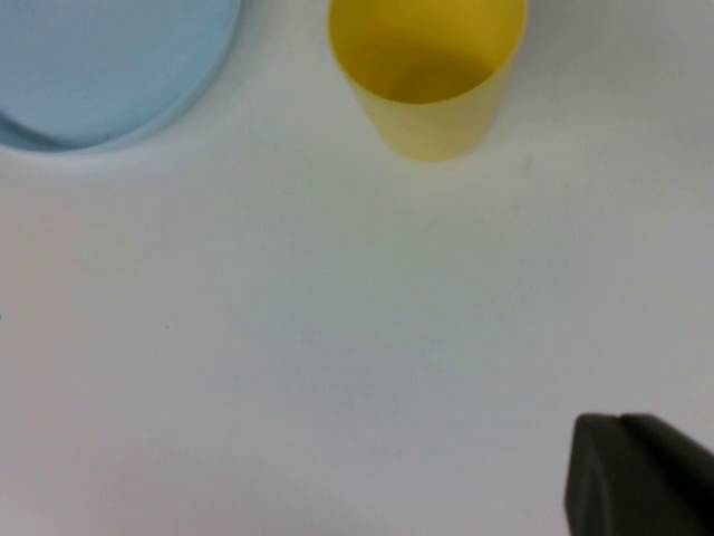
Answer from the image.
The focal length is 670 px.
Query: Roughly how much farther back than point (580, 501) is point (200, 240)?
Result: 25.4 cm.
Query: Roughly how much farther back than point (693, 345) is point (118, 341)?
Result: 4.9 cm.
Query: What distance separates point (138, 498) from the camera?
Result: 33.0 cm.
